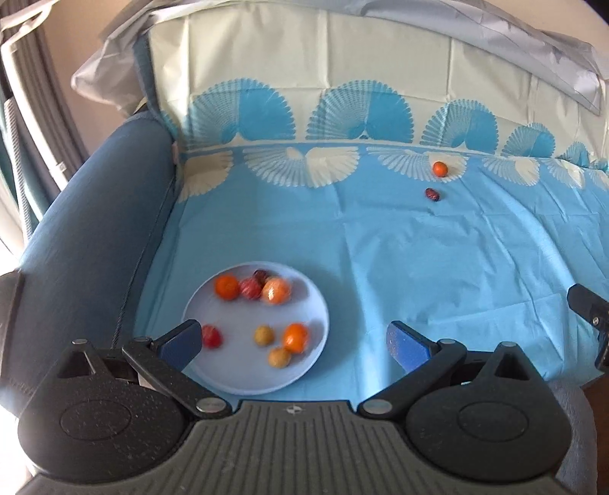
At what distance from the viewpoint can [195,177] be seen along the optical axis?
624 mm

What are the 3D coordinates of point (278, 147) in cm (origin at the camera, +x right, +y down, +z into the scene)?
(-4.4, -25.4, 64.3)

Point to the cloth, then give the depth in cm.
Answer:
(418, 266), 43.3 cm

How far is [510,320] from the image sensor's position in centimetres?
34.6

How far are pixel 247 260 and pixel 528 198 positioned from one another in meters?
0.690

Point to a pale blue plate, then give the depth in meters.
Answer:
[236,376], 0.328 meters

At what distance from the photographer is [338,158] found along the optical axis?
0.631 meters

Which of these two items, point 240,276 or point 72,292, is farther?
point 240,276

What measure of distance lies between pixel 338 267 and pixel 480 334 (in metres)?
0.248

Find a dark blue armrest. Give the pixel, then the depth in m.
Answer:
(91,236), 0.326 m

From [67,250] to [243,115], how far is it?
1.533 feet

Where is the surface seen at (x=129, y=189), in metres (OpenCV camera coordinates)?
(-0.291, -0.115, 0.426)

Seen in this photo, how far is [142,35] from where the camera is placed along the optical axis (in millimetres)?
435

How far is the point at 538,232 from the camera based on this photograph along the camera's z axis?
0.451 m

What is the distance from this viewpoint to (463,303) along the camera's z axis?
380mm

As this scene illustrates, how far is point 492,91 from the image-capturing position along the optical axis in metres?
0.539

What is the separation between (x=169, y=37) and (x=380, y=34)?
47.9 centimetres

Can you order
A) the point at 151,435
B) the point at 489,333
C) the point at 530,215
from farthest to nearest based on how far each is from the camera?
the point at 530,215 → the point at 489,333 → the point at 151,435

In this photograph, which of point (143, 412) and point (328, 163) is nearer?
point (143, 412)

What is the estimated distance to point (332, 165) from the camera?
0.617 m
